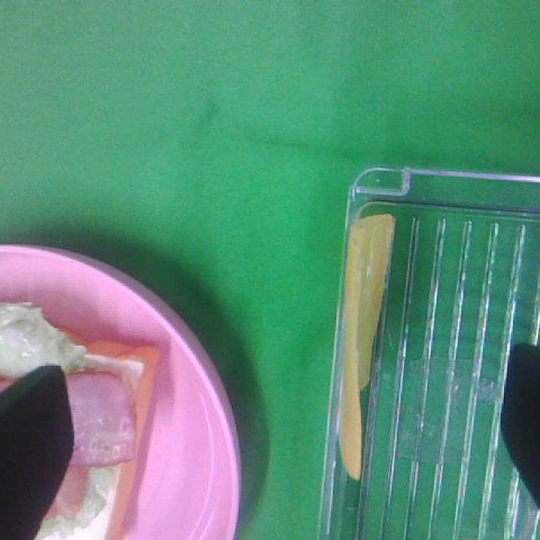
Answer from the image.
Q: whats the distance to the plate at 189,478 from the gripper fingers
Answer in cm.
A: Something like 18.8 cm.
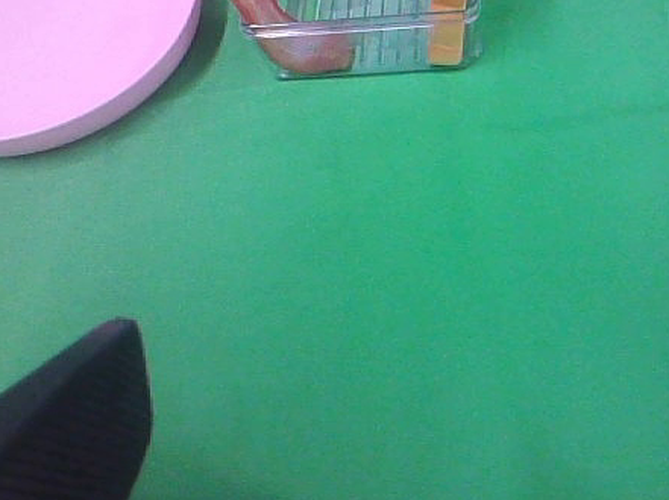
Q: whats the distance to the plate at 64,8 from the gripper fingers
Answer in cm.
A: Something like 44.6 cm.
